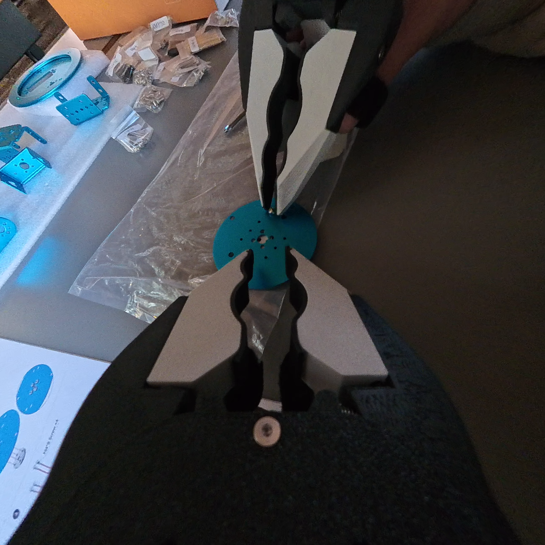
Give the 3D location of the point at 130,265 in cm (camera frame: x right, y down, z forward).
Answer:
(-12.4, -0.6, 19.9)

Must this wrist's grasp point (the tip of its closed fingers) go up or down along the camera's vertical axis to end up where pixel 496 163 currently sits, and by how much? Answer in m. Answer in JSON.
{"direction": "up", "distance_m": 0.059}

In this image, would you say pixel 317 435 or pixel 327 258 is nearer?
pixel 317 435

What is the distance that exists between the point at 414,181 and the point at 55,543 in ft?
0.71

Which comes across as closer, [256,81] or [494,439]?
[494,439]

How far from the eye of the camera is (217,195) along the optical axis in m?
0.20

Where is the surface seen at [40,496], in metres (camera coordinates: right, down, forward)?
(-0.045, 0.044, 0.044)

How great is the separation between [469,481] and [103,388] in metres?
0.09

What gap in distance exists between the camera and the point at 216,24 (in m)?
0.29

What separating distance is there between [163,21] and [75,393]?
0.46m

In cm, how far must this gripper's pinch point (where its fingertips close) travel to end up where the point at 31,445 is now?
22.7

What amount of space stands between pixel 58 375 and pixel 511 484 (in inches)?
11.46

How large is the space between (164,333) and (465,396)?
0.15 metres

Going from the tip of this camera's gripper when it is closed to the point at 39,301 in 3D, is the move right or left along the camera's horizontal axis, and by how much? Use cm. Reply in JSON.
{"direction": "left", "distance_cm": 21.8}

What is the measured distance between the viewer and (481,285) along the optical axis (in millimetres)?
133

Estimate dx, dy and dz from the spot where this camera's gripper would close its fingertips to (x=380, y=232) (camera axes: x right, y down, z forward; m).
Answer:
(0.075, -0.013, 0.005)

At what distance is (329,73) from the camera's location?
0.12 metres

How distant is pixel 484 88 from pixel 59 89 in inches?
18.72

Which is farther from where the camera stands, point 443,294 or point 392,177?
point 392,177

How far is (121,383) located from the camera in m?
0.06

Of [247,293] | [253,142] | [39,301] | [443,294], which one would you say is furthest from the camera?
[39,301]

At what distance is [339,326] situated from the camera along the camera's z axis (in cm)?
8.1

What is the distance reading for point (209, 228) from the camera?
194 millimetres

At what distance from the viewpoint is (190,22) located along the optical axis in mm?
320

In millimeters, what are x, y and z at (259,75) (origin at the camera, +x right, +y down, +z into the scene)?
(-8, -121, 141)

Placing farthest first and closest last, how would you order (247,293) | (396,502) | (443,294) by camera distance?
(443,294), (247,293), (396,502)

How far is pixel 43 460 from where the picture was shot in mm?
162
